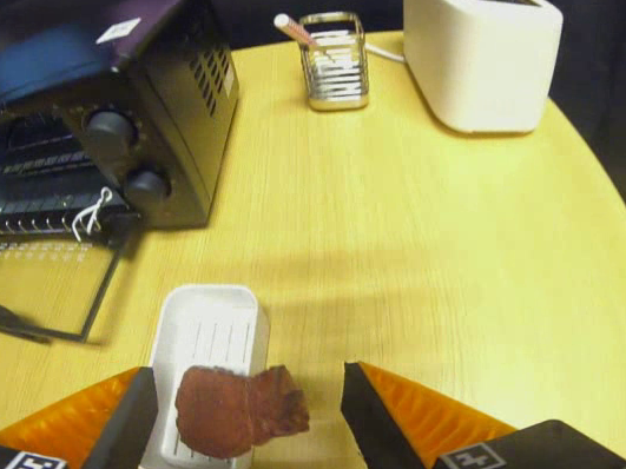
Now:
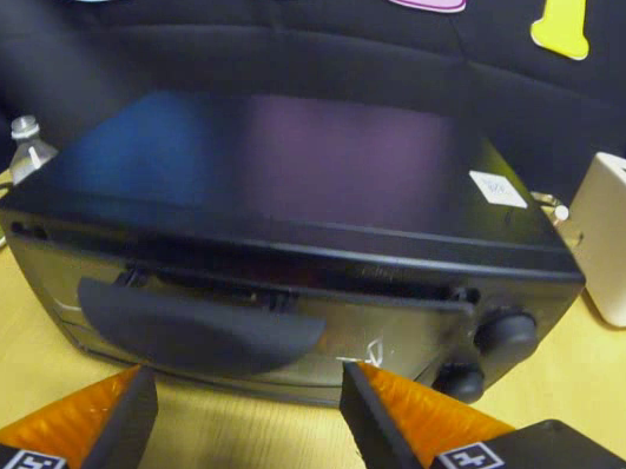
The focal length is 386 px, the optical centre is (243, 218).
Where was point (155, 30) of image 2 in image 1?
[25, 0]
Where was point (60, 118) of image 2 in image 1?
out of view
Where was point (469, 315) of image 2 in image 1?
[70, 122]
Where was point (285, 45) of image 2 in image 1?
out of view
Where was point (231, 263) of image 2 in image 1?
out of view
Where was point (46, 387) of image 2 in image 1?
out of view
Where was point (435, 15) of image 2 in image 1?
out of view
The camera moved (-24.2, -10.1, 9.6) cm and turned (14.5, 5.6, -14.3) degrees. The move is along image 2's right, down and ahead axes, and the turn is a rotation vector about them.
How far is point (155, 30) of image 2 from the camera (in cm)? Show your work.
In image 1: (25, 0)
Lens distortion: too large to triangulate
Estimated depth: about 57.9 cm
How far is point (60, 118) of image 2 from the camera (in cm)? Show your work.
In image 1: out of view, so can't triangulate
Estimated depth: about 67.8 cm
